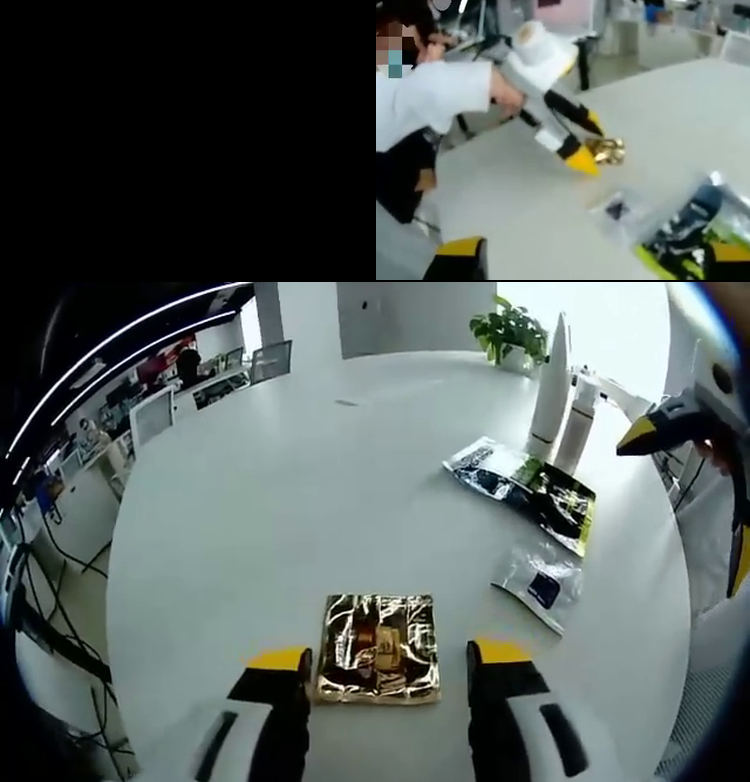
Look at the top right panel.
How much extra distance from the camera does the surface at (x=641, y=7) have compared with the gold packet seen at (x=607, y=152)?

around 79.4 inches

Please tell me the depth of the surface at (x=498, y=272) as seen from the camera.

around 7.0 inches

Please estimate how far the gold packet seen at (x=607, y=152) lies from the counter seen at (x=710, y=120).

around 9.6 inches

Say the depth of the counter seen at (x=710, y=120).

around 13.2 inches

